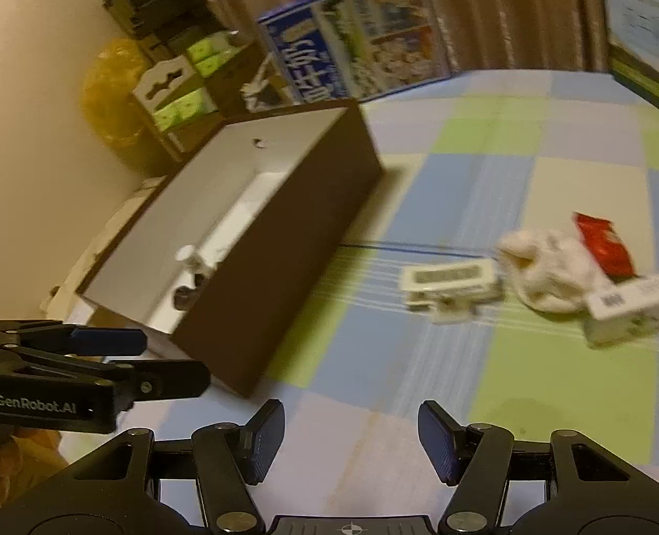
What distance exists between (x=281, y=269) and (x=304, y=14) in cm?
45.5

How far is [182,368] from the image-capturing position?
0.179 metres

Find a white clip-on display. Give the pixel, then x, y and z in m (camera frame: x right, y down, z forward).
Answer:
(449, 282), at (0.102, 0.012, 0.324)

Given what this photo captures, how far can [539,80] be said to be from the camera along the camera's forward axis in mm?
540

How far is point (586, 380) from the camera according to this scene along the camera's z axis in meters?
0.242

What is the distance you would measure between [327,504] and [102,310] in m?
0.302

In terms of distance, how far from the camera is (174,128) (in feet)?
4.252

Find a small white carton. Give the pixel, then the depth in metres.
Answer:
(646, 303), 0.222 metres

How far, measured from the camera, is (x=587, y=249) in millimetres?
297

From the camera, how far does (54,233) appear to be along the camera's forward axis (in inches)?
56.67

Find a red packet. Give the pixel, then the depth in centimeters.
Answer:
[604,246], 28.1 centimeters

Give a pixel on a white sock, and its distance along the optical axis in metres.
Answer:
(546,272), 0.270 metres

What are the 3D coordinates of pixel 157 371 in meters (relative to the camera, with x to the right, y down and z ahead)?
(-0.082, 0.047, 0.167)

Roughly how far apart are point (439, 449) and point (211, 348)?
0.246 meters

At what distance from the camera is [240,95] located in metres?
1.307

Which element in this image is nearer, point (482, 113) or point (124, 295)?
point (124, 295)

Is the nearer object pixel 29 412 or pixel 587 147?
pixel 29 412

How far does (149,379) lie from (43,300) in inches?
69.03

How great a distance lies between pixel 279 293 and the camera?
1.220 ft

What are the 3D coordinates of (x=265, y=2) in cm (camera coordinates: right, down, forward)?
(-31.9, -127.7, 154.4)

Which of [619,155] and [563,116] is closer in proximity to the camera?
[619,155]
